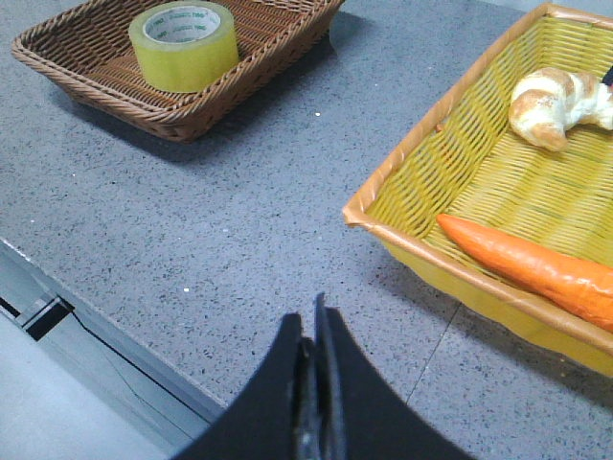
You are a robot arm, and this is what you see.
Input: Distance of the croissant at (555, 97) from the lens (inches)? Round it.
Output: The distance between the lens and the croissant at (555, 97) is 16 inches.
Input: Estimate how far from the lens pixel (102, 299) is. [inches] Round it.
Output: Pixel (102, 299) is at a depth of 14 inches.
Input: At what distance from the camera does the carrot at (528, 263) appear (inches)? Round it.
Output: As far as I can tell, the carrot at (528, 263) is 12 inches from the camera.
